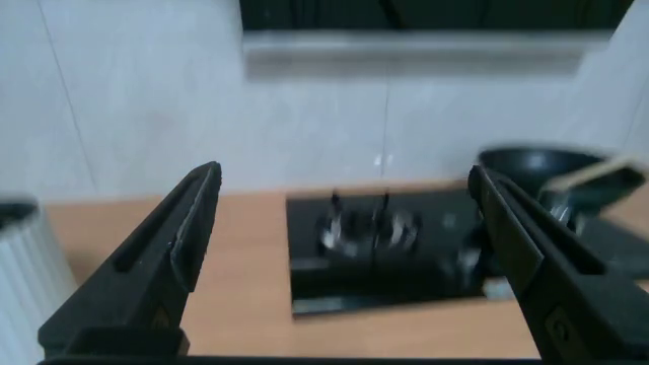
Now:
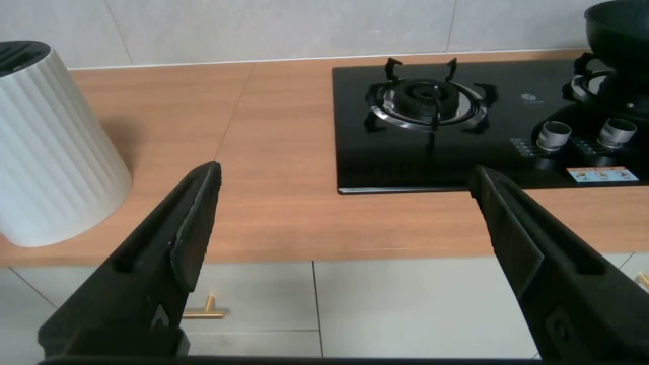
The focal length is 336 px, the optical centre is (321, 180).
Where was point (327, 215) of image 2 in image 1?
[283, 344]
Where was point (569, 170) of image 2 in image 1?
[483, 287]
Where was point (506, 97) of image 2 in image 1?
[429, 223]
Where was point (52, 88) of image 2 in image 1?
[36, 241]
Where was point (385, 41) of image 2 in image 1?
[331, 172]
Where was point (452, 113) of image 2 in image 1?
[388, 238]
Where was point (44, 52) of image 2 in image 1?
[35, 209]
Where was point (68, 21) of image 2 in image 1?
[40, 158]
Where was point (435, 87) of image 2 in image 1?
[372, 218]
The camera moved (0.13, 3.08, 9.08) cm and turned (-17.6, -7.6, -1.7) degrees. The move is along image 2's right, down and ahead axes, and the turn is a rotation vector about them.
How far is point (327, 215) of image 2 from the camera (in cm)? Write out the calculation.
In image 1: (283, 344)
Lens distortion: small
Without the rotation = (283, 344) rotated by (17.6, 7.6, 1.7) degrees = (327, 229)
Parallax in y = 229 − 215 = 14 px
Pixels from centre = 229 − 180 = 49 px
Depth = (focal length × move down − pixels from centre × move ahead) ÷ parallax = (336 × 3.08 − 49 × 9.08) ÷ 14 = (1034.88 − 444.92) ÷ 14 = 589.96 ÷ 14 = 42.1 cm
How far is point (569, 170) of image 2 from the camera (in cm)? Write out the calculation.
In image 1: (483, 287)
Lens distortion: small
Without the rotation = (483, 287) rotated by (17.6, 7.6, 1.7) degrees = (530, 189)
Parallax in x = 530 − 569 = -39 px
Pixels from centre = 530 − 321 = 209 px
Depth = (focal length × move right − pixels from centre × move ahead) ÷ parallax = (336 × 0.13 − 209 × 9.08) ÷ (-39) = (43.68 − 1897.72) ÷ (-39) = -1854.04 ÷ (-39) = 47.5 cm
